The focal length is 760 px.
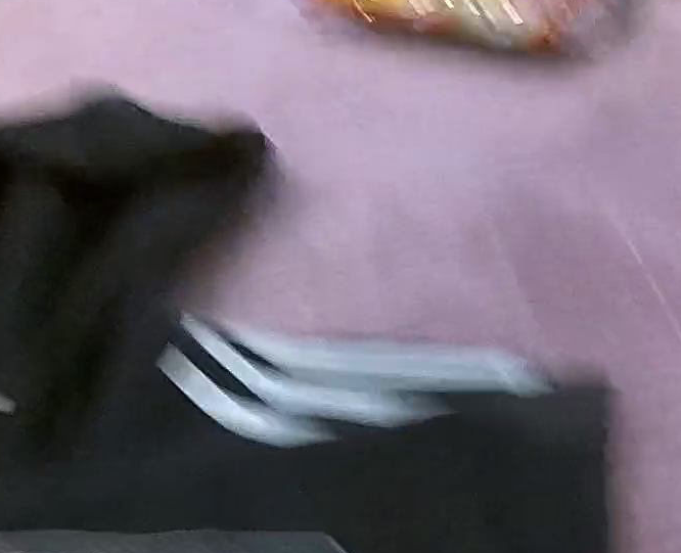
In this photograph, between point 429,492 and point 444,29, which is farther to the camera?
point 444,29

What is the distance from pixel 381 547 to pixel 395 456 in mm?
36

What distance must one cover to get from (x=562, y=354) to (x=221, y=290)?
174 mm

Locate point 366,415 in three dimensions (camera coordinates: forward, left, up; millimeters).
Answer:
(294, -10, -54)

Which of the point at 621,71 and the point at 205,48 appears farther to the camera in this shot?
the point at 205,48

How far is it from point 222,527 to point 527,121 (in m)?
0.33

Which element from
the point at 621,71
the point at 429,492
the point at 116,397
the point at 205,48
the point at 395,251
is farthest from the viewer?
the point at 205,48

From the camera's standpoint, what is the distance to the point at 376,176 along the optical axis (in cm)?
44.9

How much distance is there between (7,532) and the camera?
27.9cm

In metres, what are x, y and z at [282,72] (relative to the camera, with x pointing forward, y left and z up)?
(0.593, 0.051, 0.163)

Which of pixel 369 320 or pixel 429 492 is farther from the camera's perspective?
pixel 369 320

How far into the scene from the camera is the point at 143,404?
309 millimetres

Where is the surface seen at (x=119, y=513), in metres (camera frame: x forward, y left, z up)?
(0.280, 0.090, -0.086)

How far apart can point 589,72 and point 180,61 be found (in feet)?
1.13

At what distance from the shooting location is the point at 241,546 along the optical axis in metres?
0.26

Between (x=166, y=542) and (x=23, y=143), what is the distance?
10.24 inches

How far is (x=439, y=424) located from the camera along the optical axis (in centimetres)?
26.9

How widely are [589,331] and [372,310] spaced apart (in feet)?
0.33

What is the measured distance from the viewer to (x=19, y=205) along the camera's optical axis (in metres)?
0.40

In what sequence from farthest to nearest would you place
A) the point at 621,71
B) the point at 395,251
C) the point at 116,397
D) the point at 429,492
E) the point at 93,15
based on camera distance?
the point at 93,15
the point at 621,71
the point at 395,251
the point at 116,397
the point at 429,492

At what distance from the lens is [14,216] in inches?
15.70

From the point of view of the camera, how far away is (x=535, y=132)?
468 millimetres

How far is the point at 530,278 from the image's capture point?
0.36m
